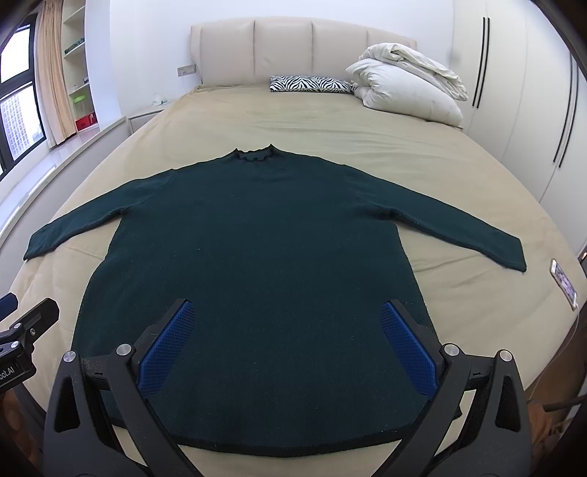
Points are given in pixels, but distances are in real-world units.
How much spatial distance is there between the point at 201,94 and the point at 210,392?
70.54 inches

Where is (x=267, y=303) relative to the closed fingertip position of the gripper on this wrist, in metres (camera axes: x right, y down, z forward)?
(-0.024, 0.044, 0.141)

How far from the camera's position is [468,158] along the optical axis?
689mm

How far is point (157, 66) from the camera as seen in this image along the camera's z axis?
148.1 cm

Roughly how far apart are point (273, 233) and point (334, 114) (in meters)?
0.831

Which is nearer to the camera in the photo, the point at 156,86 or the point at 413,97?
the point at 413,97

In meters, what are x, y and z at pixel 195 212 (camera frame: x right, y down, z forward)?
(-0.167, -0.046, 0.396)

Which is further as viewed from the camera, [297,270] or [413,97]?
[413,97]

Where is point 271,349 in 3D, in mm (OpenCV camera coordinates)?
(-16, 123, 228)

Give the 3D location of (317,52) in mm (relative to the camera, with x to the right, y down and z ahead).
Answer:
(244, -1453, 1336)

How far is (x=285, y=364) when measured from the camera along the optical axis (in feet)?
0.711

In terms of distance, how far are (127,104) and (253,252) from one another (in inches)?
96.96

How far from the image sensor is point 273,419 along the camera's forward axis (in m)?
0.173

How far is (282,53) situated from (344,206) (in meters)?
1.667

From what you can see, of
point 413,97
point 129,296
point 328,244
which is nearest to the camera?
point 129,296

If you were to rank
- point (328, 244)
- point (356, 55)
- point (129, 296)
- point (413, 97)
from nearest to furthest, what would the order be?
point (129, 296) < point (328, 244) < point (413, 97) < point (356, 55)

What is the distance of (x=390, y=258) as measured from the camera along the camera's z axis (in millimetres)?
330

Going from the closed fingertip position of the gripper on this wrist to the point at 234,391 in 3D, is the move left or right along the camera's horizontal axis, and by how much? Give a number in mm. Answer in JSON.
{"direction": "left", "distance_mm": 54}

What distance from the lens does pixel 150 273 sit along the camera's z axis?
0.964 ft

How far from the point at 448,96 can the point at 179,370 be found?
5.413 feet

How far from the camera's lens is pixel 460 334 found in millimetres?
234

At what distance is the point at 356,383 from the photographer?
19.7cm

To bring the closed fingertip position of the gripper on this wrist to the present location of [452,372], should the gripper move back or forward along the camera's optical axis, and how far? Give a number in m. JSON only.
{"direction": "back", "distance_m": 0.075}

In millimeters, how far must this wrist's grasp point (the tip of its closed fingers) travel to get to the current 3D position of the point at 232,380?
148

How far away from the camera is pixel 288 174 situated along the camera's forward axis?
50.4 centimetres

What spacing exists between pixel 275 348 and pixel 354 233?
8.90 inches

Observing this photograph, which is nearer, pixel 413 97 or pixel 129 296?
pixel 129 296
